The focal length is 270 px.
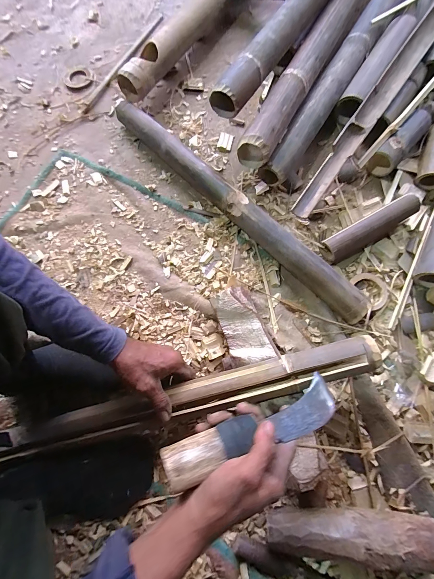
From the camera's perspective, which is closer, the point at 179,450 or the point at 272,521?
the point at 179,450

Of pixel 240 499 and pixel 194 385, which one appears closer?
pixel 240 499

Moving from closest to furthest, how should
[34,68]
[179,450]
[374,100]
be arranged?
[179,450] → [374,100] → [34,68]

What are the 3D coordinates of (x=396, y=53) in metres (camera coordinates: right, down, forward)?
(0.377, -0.495, 0.577)

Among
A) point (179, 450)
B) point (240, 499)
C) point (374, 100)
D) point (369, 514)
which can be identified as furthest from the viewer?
point (374, 100)

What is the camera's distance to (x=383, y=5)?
630 millimetres

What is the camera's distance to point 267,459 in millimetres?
283

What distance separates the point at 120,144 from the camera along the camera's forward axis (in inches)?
24.77

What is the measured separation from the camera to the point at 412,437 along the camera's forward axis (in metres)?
0.453

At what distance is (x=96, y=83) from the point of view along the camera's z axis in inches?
25.95

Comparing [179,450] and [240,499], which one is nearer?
[240,499]

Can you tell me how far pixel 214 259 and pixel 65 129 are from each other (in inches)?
18.29

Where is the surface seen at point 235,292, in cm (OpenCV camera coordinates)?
(3.1, 0.5, 47.4)

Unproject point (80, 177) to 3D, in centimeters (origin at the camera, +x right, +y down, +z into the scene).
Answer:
(-29.7, -24.3, 59.7)

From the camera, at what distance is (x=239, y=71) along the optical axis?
19.25 inches

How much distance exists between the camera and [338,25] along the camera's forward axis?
23.05 inches

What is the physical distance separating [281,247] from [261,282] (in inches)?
3.14

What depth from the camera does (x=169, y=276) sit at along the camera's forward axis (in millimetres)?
545

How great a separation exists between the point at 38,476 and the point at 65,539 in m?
0.127

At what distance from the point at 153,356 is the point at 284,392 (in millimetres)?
202

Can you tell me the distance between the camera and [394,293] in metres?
0.520

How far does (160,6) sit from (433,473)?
1190 mm

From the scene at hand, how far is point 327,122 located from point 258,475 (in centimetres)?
67.5
